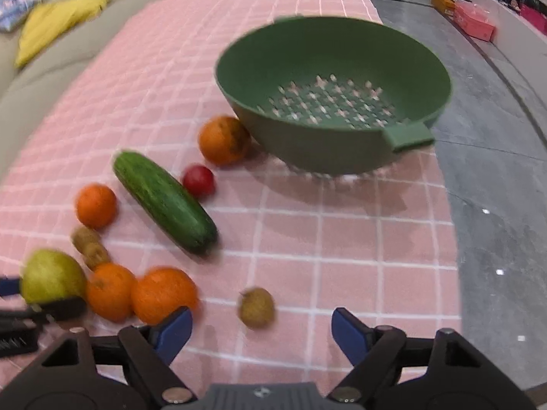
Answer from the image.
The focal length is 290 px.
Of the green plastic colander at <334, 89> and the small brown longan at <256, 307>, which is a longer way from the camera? green plastic colander
